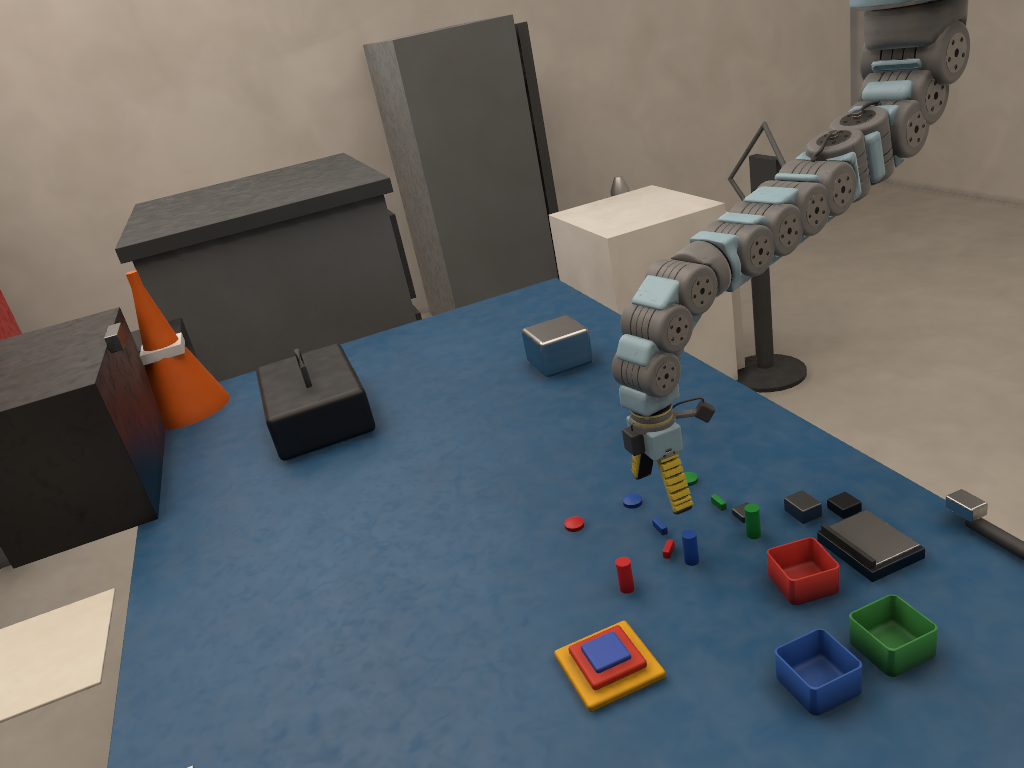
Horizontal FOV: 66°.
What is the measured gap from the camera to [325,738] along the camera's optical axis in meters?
1.102

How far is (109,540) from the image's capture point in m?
3.438

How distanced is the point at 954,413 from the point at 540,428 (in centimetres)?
211.6

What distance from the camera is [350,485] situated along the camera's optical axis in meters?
1.714

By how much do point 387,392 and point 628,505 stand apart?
89.2 cm

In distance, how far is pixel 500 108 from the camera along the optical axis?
420.1 centimetres

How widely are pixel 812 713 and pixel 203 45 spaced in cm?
457.7

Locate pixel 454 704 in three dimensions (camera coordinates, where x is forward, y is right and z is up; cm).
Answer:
(111.3, -8.1, -45.3)

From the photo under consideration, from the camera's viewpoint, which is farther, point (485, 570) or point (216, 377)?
point (216, 377)

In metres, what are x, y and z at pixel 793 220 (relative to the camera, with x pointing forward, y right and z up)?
(1.206, 0.432, 0.251)

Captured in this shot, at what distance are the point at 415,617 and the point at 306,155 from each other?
158.29 inches

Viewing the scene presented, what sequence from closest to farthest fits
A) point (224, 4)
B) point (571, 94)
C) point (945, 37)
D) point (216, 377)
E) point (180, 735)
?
1. point (180, 735)
2. point (945, 37)
3. point (216, 377)
4. point (224, 4)
5. point (571, 94)

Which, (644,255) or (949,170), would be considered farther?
(949,170)

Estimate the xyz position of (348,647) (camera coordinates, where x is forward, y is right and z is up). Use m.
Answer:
(1.258, -0.262, -0.422)

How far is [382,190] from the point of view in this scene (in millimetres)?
2682

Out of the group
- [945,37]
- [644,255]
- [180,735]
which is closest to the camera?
[180,735]

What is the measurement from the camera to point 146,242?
248.0 centimetres

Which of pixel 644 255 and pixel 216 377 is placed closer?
pixel 216 377

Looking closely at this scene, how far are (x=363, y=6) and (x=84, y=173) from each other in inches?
72.32

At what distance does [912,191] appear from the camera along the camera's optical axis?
224.79 inches

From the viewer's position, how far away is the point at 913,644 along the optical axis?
1.000 meters

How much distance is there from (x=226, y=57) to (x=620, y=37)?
2.476m

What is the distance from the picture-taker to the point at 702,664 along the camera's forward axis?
1.093 meters
